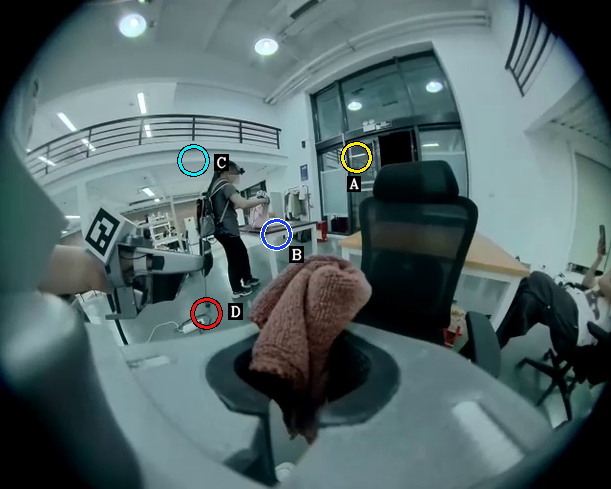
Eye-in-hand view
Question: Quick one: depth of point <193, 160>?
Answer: About 7.8 ft from the camera.

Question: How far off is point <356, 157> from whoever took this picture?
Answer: 9.7 ft from the camera.

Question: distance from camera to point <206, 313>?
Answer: Looks like 4.3 ft.

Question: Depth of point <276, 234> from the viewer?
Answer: Roughly 4.6 ft from the viewpoint.

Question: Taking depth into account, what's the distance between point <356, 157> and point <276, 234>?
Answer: That's roughly 9.5 ft.

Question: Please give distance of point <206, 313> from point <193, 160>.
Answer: Close to 10.2 ft.

